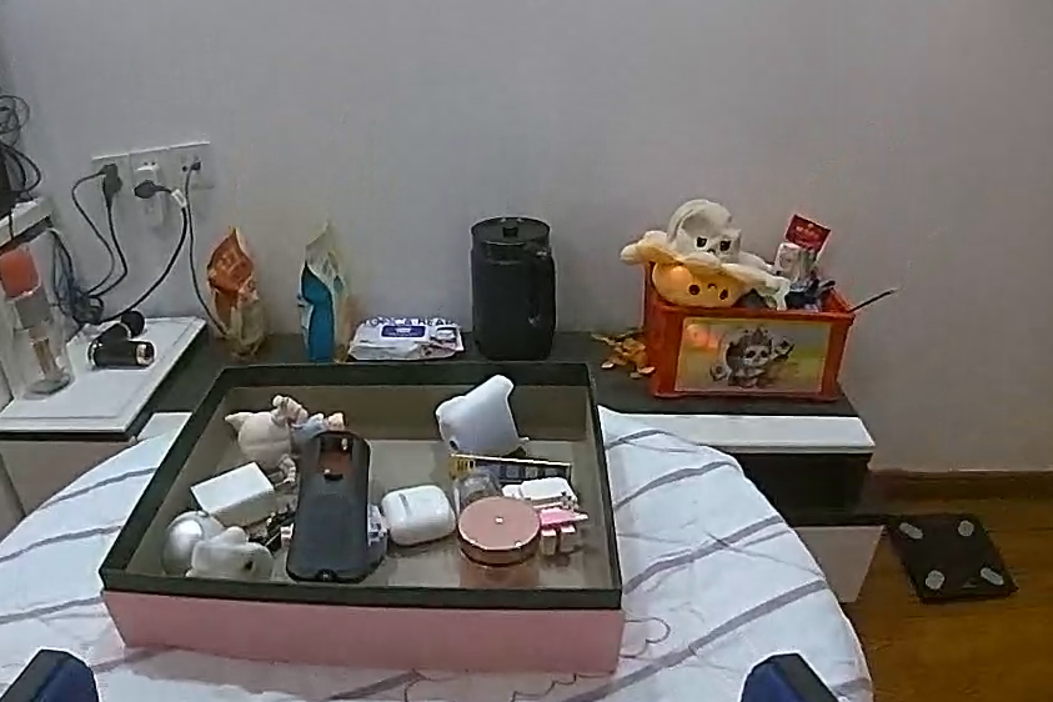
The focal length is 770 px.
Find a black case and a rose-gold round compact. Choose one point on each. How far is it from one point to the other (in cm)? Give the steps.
Black case: at (332, 525), depth ~ 43.8 cm
Rose-gold round compact: at (499, 541), depth ~ 39.7 cm
Offset across the image ~ 9.1 cm
Depth offset = 43.8 - 39.7 = 4.1 cm
Total distance = sqrt(offset across the image**2 + depth offset**2) = sqrt(9.1**2 + 4.1**2) = 10.0 cm
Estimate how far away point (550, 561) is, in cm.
45.2
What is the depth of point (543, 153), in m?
1.224
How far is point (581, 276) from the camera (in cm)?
133.7
